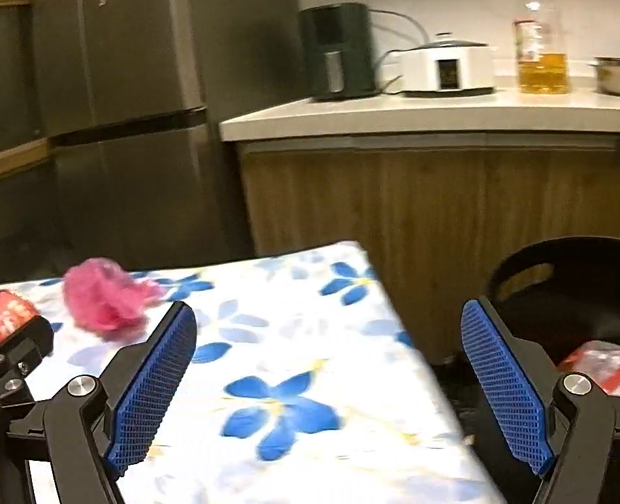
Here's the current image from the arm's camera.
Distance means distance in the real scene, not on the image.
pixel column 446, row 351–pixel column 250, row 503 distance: 87.6 centimetres.
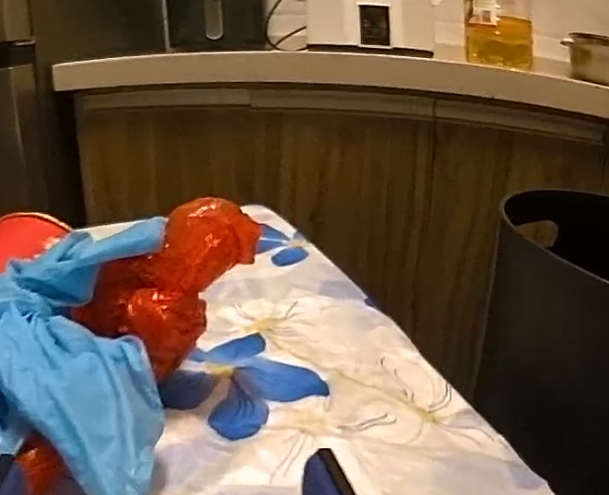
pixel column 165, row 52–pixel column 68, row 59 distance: 45.9 centimetres.
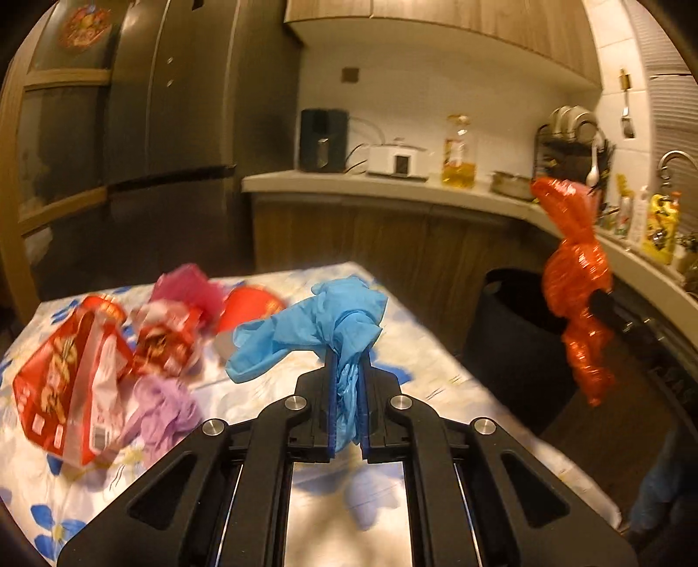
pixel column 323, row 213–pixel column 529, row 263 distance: 70.6 centimetres.
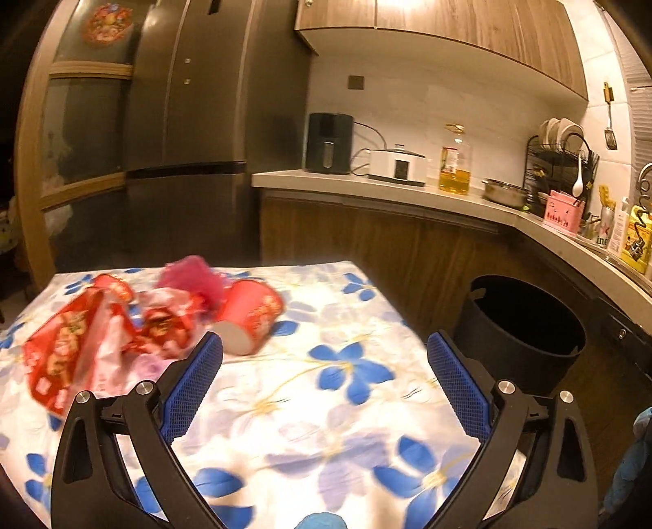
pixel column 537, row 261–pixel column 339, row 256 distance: 68.8 centimetres.
